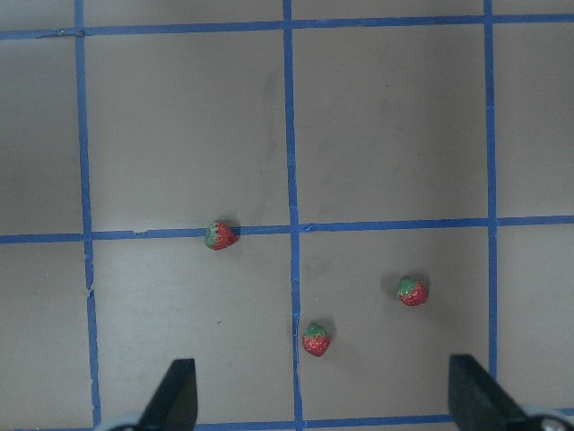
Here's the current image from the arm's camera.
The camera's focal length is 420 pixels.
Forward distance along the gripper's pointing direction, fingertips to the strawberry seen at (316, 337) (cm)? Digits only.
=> 30.6
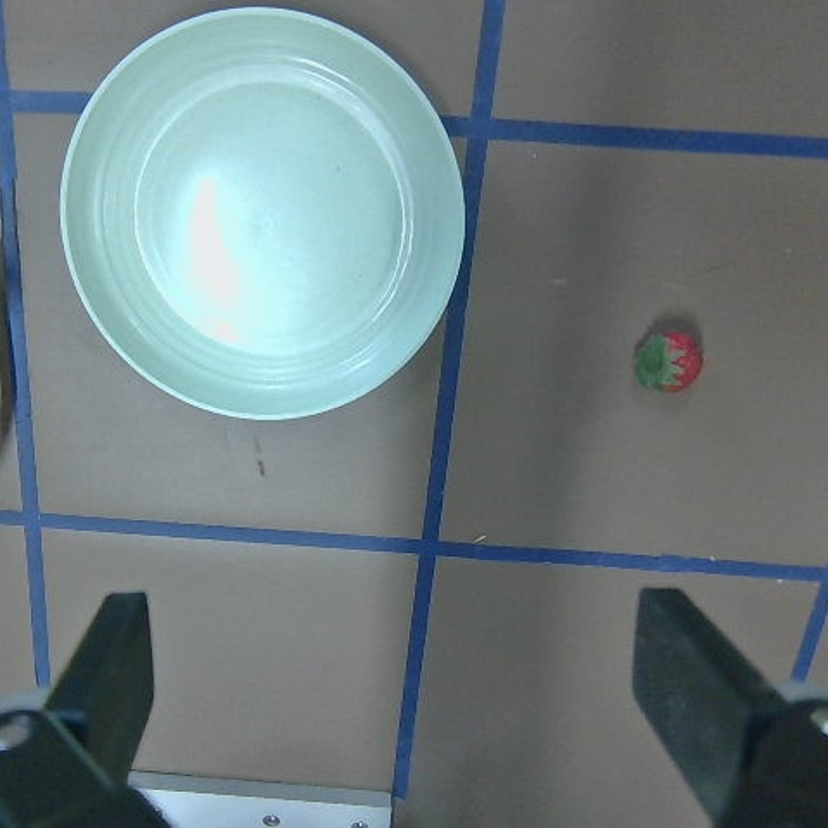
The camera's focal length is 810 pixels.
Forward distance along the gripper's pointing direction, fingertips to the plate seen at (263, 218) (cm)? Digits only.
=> 27.1
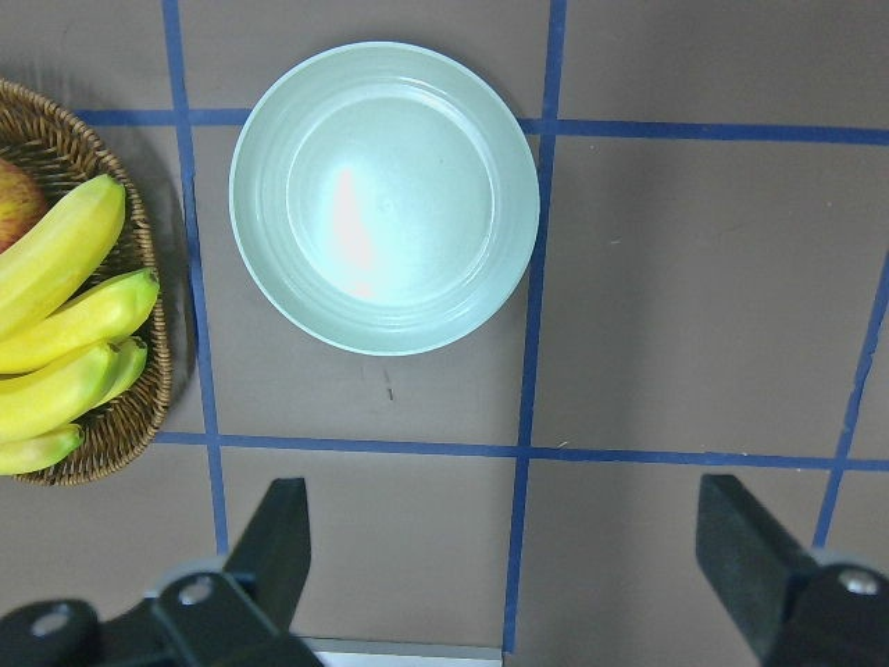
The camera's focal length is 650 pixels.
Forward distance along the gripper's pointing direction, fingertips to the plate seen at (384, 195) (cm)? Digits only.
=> 28.6
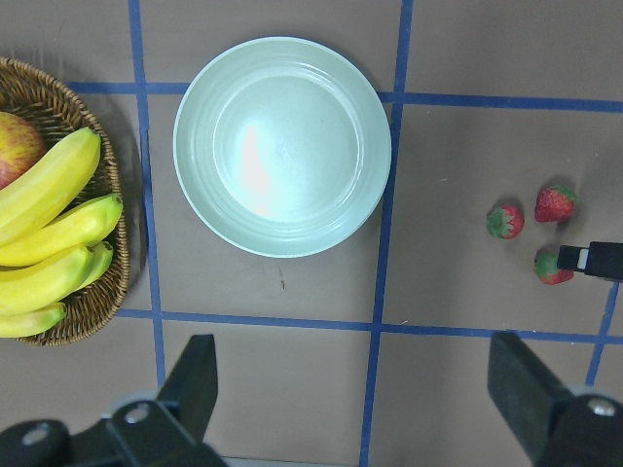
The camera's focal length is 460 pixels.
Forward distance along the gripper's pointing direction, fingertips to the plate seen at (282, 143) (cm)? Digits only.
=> 28.3
